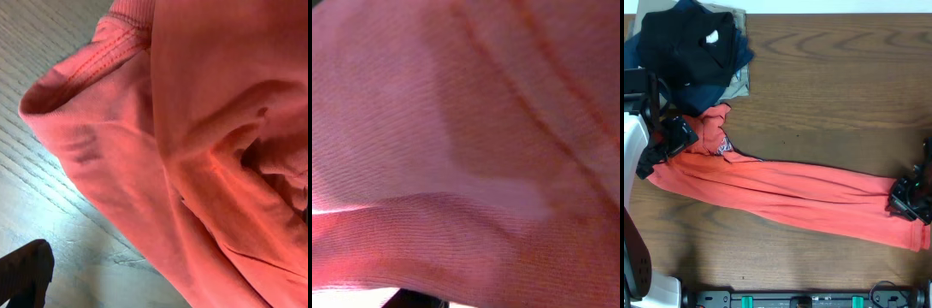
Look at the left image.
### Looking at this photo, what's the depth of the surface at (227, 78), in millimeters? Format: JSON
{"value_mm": 128}

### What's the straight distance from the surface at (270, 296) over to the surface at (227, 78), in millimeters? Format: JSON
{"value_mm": 143}

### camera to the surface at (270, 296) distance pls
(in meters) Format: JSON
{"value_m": 0.173}

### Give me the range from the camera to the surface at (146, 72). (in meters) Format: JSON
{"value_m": 0.148}

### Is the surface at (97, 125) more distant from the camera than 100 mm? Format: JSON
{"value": true}

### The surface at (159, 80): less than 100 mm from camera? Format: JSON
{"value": false}

